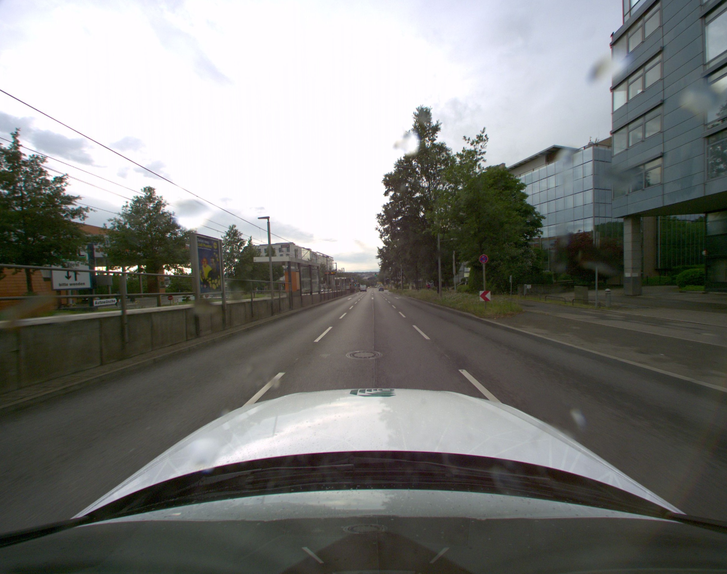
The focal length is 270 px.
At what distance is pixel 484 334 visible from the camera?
28.0 ft

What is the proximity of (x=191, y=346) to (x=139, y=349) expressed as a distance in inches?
43.1

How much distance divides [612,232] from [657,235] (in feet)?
35.2

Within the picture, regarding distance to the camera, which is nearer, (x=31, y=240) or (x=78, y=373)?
(x=78, y=373)

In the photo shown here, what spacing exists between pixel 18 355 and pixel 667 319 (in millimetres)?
17734

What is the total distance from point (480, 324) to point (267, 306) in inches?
393

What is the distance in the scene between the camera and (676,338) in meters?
7.20

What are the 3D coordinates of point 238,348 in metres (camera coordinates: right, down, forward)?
(-3.44, 1.66, 7.20)

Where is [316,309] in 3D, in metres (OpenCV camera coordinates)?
(-3.82, 1.71, 19.78)

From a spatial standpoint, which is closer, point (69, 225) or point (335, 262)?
point (69, 225)

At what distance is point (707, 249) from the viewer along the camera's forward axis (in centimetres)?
2100

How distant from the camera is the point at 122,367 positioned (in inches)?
205

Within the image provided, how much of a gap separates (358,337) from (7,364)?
21.9ft

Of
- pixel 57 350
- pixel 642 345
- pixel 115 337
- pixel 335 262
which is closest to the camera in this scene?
pixel 57 350

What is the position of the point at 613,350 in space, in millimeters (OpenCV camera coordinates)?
(5389, 1420, 5989)

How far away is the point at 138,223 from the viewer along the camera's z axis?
29.3 m

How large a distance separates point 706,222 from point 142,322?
1382 inches

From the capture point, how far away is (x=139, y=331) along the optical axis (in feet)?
20.4

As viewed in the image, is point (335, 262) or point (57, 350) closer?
point (57, 350)

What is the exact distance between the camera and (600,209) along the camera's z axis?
35.5 meters

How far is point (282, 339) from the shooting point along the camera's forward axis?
8.34m

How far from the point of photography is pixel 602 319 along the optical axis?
10.9m

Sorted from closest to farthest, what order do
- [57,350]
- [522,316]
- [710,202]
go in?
[57,350] < [522,316] < [710,202]
